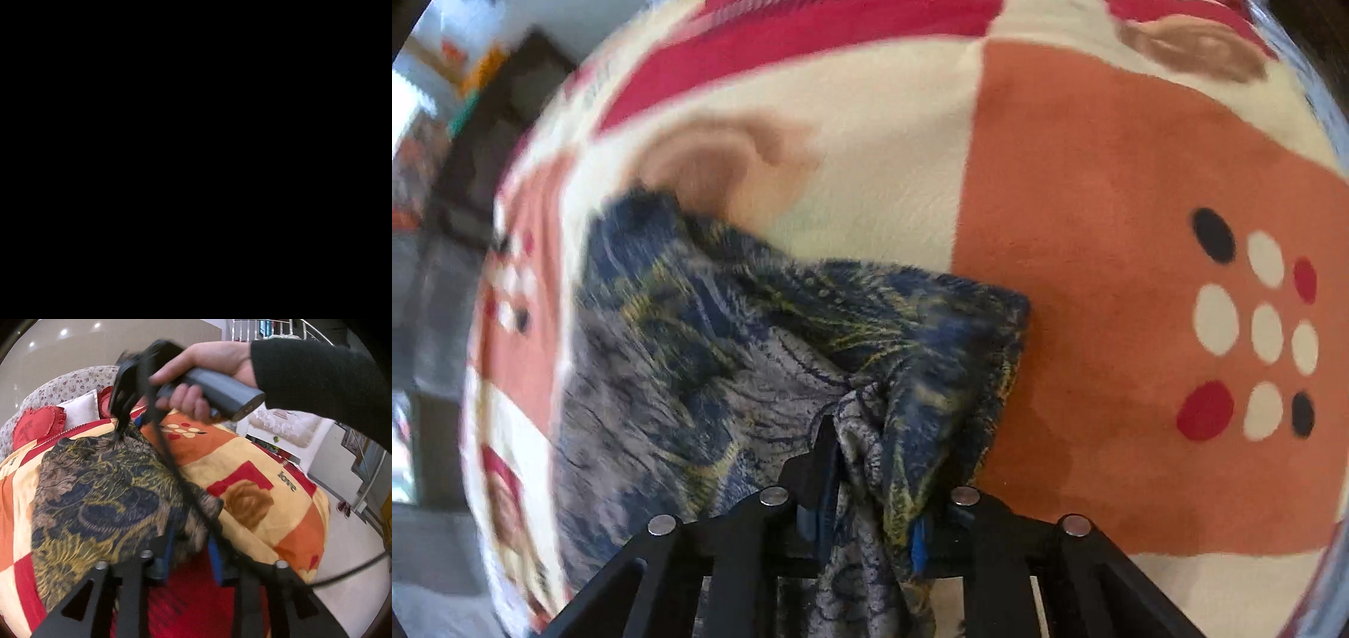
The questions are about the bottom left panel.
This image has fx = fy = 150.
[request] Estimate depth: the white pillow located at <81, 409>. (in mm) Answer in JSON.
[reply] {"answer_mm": 579}
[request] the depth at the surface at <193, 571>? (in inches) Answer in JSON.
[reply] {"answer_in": 5.2}
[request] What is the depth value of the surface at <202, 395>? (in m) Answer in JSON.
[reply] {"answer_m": 0.128}
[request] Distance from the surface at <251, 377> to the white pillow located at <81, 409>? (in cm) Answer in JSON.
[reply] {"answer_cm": 86.8}
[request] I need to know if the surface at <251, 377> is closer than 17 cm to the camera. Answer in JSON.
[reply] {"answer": true}
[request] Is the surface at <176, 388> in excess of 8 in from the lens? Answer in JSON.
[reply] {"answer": false}
